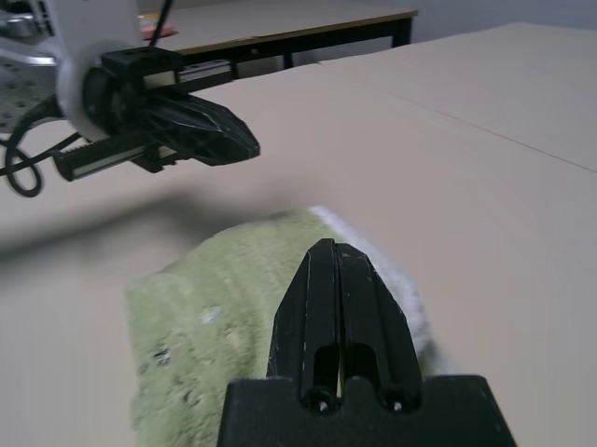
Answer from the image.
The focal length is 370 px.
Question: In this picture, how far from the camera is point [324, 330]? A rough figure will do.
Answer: about 8 centimeters

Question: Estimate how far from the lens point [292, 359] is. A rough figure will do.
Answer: about 8 centimeters

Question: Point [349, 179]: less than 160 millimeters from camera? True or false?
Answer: false

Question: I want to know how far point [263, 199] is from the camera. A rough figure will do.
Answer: about 33 centimeters

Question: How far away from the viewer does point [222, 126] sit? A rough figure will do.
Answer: about 20 centimeters

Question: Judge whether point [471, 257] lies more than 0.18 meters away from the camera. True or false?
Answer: true

